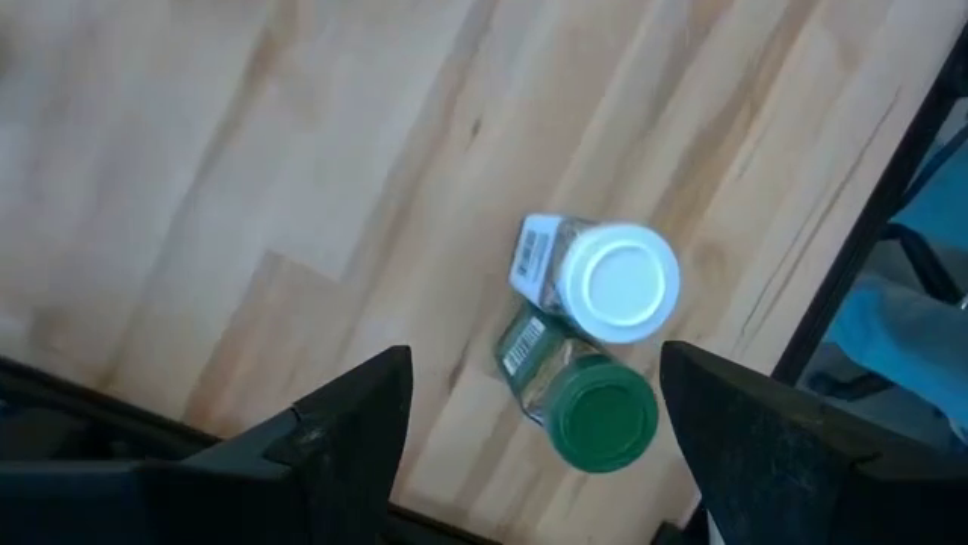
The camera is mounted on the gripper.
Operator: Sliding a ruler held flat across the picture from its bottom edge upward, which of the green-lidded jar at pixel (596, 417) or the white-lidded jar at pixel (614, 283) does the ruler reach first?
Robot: the green-lidded jar
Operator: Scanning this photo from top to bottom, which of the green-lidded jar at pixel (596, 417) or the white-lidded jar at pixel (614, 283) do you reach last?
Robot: the green-lidded jar
